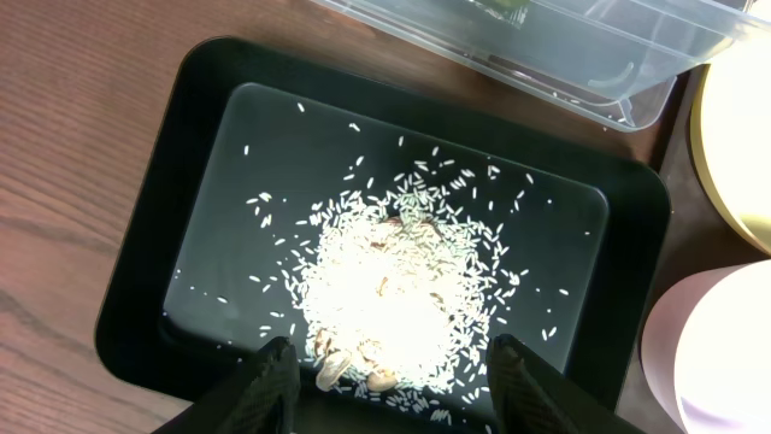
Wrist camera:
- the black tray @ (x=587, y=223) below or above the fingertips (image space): above
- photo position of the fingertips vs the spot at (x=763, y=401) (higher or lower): higher
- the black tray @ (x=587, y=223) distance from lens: 24 centimetres
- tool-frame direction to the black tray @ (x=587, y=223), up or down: down
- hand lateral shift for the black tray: right 12 centimetres
